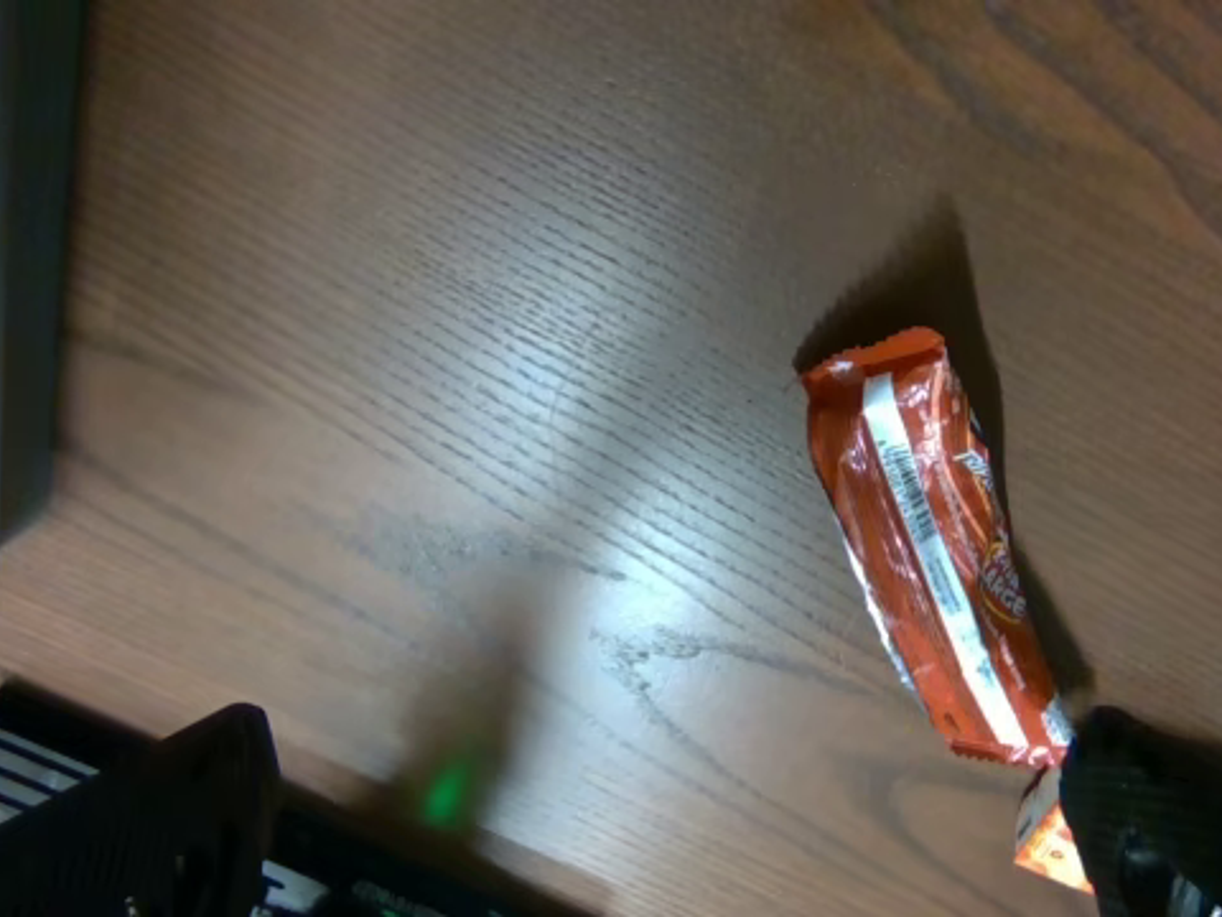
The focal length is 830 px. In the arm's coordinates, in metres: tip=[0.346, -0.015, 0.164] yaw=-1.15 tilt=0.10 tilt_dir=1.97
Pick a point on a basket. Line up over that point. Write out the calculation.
Basket: pixel (21, 255)
Spot straight below the gripper: (724, 318)
Error right in the picture ~ -0.216 m
Error up in the picture ~ 0.016 m
Picture right, in the arm's axes = (cos(yaw), sin(yaw)) = (cos(-1.15), sin(-1.15)) = (0.408, -0.913)
Picture up, in the arm's axes = (-sin(yaw), cos(yaw)) = (0.913, 0.408)
Move = error right * picture right + error up * picture up = -0.216 * (0.408, -0.913) + 0.016 * (0.913, 0.408) = (-0.074, 0.204) m
Goal = tip + move = (0.346, -0.015) + (-0.074, 0.204) = (0.272, 0.189) m
Length of the move = sqrt((-0.074)**2 + 0.204**2) = 0.217 m
Lined up already (within 0.02 m)? 0.217 >= 0.02, so no
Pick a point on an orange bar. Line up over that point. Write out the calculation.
Orange bar: pixel (940, 546)
Spot straight below the gripper: (724, 318)
Error right in the picture ~ 0.069 m
Error up in the picture ~ -0.057 m
Picture right, in the arm's axes = (cos(yaw), sin(yaw)) = (cos(-1.15), sin(-1.15)) = (0.408, -0.913)
Picture up, in the arm's axes = (-sin(yaw), cos(yaw)) = (0.913, 0.408)
Move = error right * picture right + error up * picture up = 0.069 * (0.408, -0.913) + (-0.057) * (0.913, 0.408) = (-0.024, -0.086) m
Goal = tip + move = (0.346, -0.015) + (-0.024, -0.086) = (0.322, -0.101) m
Length of the move = sqrt((-0.024)**2 + (-0.086)**2) = 0.089 m
Lined up already (within 0.02 m)? 0.089 >= 0.02, so no
